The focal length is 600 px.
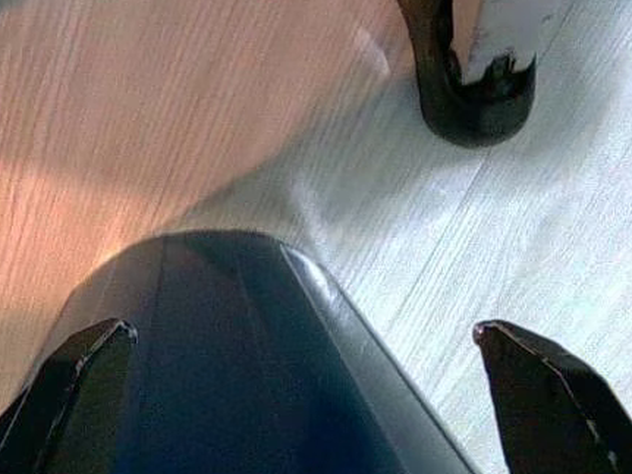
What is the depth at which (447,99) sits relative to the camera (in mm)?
434

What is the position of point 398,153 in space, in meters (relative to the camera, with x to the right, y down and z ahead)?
(0.066, -0.068, 0.493)

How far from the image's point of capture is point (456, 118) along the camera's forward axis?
0.445 meters

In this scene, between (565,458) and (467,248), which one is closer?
(565,458)

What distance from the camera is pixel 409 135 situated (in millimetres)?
490

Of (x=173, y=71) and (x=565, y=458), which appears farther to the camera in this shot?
(x=173, y=71)

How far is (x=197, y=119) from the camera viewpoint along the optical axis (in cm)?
45.6

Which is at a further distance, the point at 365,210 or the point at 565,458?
the point at 365,210

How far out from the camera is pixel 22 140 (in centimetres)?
44.0

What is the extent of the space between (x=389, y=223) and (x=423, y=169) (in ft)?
0.170

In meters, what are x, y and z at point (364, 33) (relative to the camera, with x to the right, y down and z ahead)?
(0.036, -0.155, 0.459)

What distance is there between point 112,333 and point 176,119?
377 millimetres

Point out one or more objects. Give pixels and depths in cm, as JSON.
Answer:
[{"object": "wooden floor", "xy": [82, 107], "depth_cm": 43.9}]

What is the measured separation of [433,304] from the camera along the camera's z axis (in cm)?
53.1

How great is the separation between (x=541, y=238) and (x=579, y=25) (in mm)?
168

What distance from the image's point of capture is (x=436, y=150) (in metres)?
0.492

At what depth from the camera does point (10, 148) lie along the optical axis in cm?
44.1

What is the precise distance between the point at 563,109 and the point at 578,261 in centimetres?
13.4
